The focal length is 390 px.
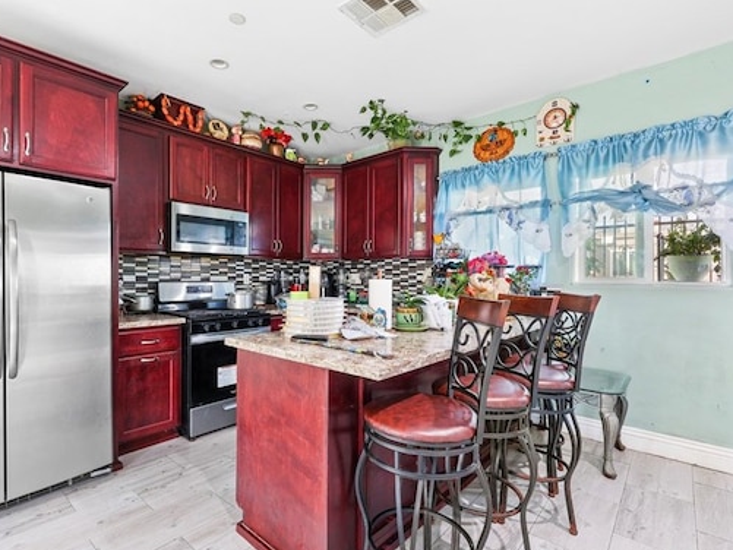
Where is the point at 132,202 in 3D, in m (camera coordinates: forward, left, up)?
(2.91, 1.83, 0.56)

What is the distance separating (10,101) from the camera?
1.90 metres

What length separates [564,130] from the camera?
3.26 metres

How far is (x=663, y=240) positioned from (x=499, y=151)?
4.53ft

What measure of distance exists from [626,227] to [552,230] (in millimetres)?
472

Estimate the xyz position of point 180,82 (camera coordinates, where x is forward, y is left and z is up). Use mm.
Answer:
(2879, 1417, 1453)

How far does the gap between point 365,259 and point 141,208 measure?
2.26m

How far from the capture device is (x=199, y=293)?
11.9ft

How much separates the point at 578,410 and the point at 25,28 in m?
4.52

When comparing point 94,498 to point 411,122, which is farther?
point 411,122

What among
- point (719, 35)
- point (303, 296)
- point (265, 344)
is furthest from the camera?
point (719, 35)

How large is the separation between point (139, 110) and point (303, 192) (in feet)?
5.80

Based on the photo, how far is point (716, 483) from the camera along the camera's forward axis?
252 centimetres

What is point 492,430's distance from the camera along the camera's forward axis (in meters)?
1.84

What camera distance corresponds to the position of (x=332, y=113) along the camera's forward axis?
360cm

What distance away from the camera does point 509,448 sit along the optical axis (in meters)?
2.80

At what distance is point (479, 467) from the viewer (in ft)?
4.46

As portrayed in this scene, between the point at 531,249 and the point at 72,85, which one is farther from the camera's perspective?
the point at 531,249

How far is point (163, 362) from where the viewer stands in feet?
9.00

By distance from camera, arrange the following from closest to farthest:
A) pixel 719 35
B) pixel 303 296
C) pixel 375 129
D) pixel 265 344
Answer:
pixel 265 344 < pixel 303 296 < pixel 719 35 < pixel 375 129

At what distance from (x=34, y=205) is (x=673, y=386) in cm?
408

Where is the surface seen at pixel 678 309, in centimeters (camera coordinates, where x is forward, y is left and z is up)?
(286, -206, -23)

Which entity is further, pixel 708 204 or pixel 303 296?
pixel 708 204
